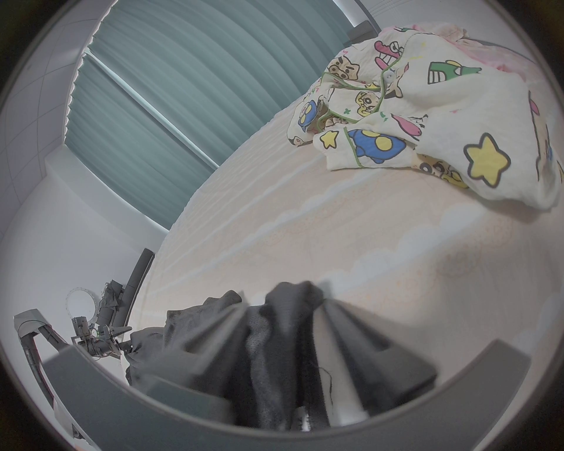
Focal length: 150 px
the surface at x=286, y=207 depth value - 6.5 in.
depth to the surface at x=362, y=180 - 4.6 in.
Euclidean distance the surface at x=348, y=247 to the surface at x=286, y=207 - 3.5 in.
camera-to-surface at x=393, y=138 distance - 3.4 in.
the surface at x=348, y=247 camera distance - 3.7 in.
